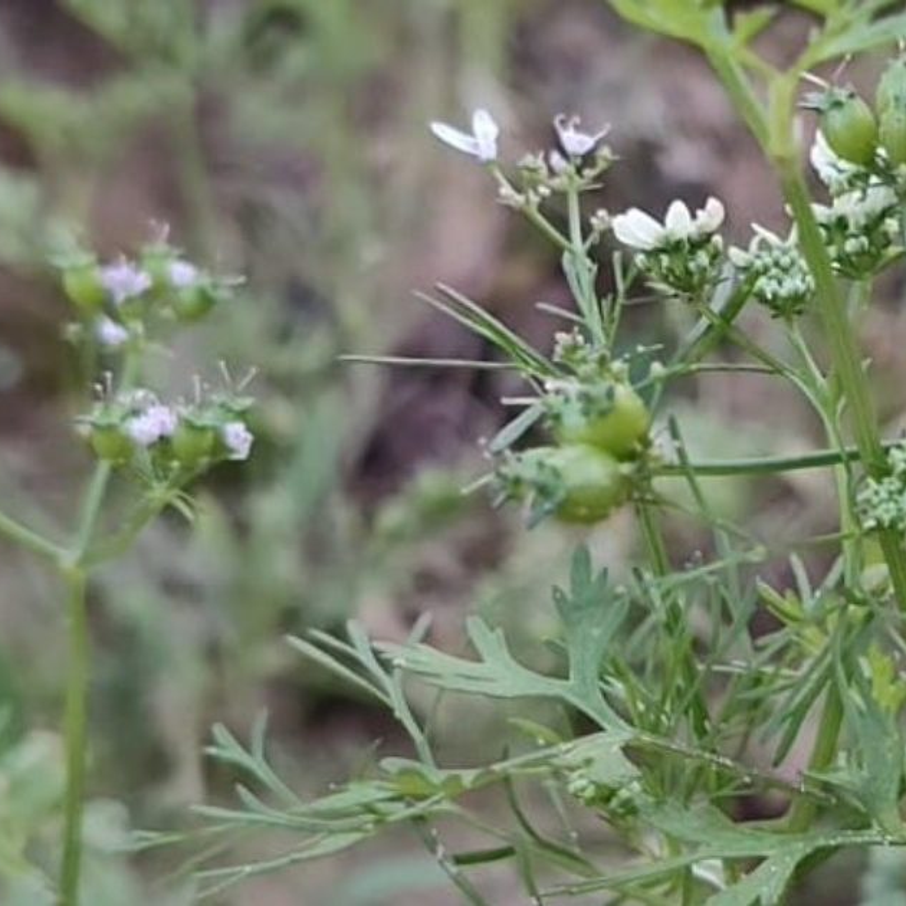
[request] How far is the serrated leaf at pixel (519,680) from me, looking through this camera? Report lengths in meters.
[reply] 0.18 meters
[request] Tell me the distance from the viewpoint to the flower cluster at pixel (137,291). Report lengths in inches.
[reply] 8 inches
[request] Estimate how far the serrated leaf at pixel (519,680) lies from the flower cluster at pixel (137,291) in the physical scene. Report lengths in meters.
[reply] 0.05 meters
